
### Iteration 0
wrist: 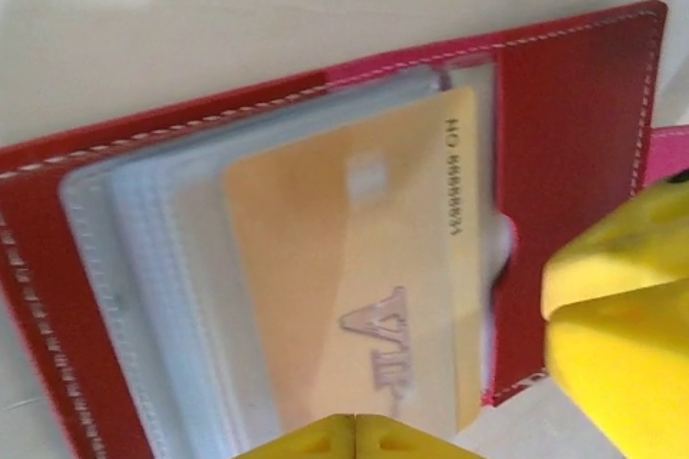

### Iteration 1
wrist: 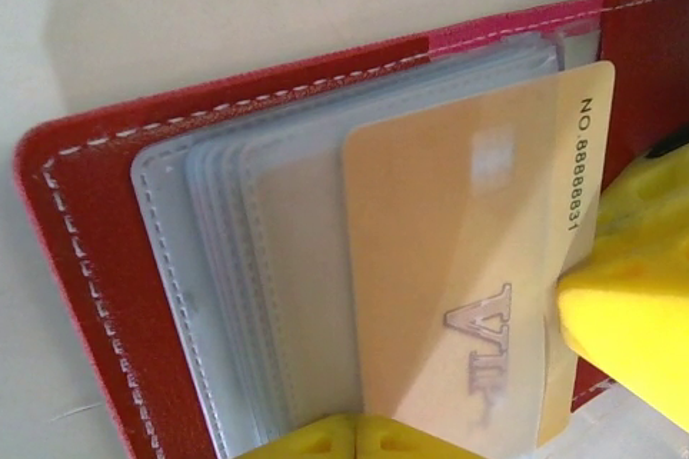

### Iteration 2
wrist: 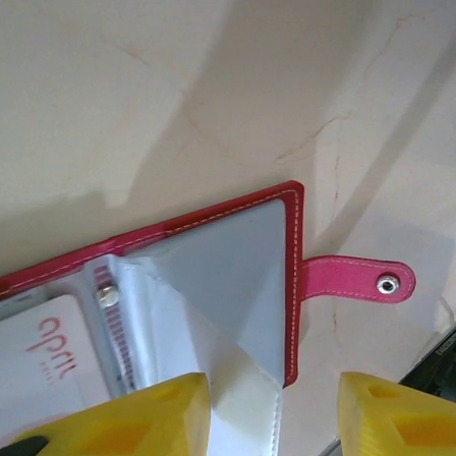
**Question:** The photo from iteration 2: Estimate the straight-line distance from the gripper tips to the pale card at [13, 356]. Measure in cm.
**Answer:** 6.3

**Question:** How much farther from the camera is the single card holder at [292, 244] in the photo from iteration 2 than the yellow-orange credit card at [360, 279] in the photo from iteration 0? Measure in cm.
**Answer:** 5.3

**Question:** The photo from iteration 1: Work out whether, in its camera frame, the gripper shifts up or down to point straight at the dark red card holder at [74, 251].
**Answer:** up

